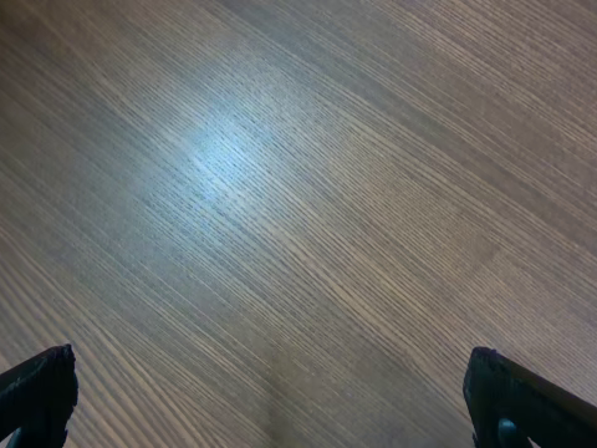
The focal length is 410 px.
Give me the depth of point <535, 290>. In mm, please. ~278 mm
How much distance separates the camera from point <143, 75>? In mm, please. ~293 mm
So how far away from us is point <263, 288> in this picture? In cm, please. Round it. ~28 cm
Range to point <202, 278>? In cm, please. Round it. ~28 cm
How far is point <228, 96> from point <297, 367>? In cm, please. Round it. ~20 cm
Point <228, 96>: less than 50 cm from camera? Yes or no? Yes
